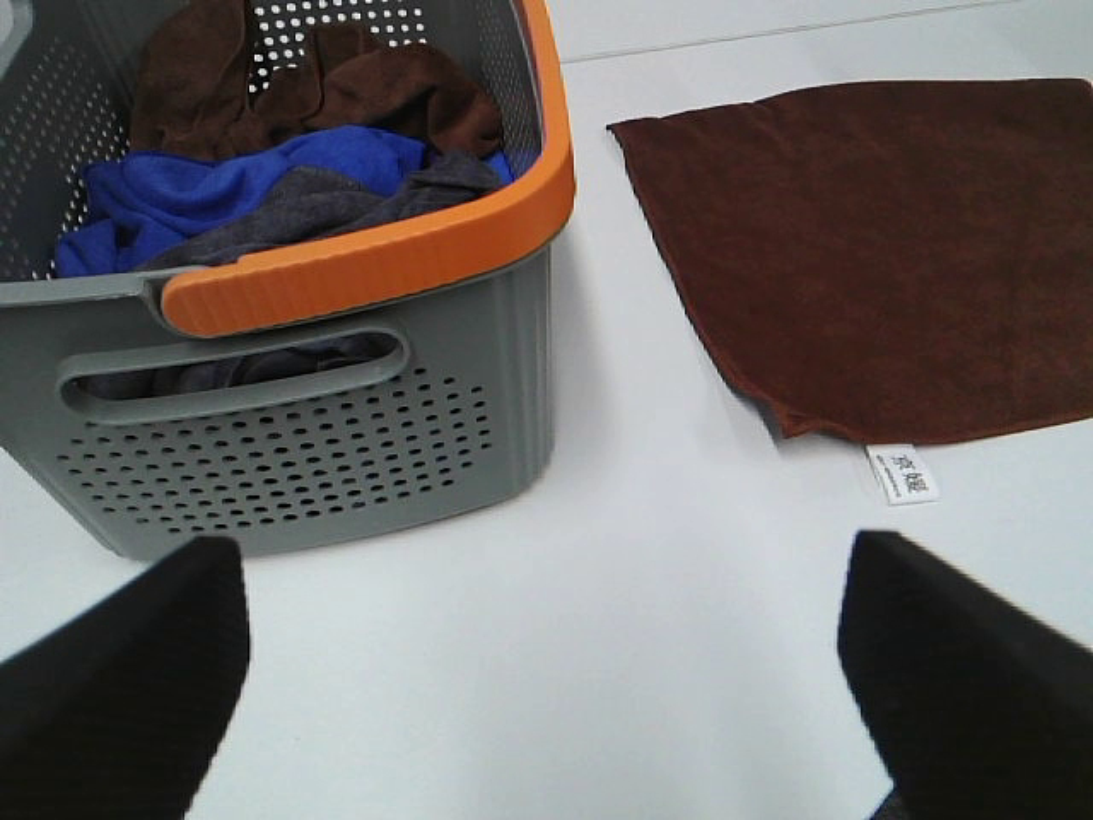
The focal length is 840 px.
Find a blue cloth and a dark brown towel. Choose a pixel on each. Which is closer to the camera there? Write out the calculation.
Blue cloth: at (154, 200), depth ~ 45.7 cm
Dark brown towel: at (195, 111), depth ~ 53.3 cm
Compare the depths: 45.7 < 53.3
Closer to the camera: blue cloth
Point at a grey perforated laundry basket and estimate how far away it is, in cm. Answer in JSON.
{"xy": [431, 431], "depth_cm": 35.9}
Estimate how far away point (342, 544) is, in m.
0.413
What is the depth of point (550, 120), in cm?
30.9
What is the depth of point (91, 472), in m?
0.334
